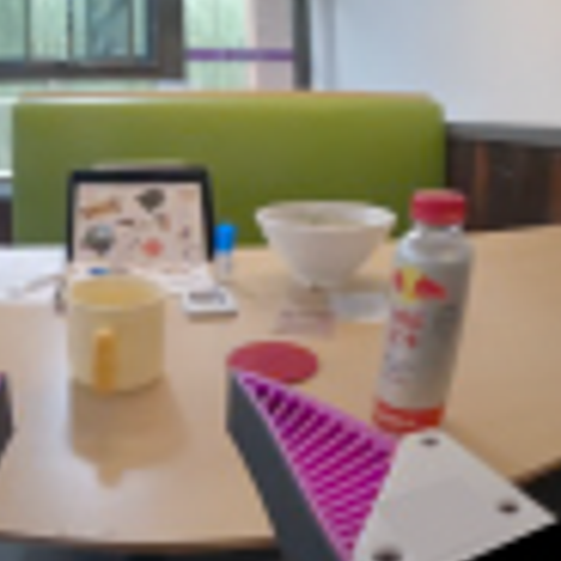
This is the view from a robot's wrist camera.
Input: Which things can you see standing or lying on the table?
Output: A mug, a bowl, a bottle, a round flat disc, a dark-framed panel with pictures, and a small blue-topped item
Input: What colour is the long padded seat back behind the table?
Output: Green
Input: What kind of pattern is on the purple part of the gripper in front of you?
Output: It has a row of parallel ribs with dark gaps between them.
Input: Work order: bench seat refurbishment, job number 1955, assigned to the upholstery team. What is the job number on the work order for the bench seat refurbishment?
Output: The job number is 1955.
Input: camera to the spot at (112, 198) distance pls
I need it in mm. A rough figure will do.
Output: 885
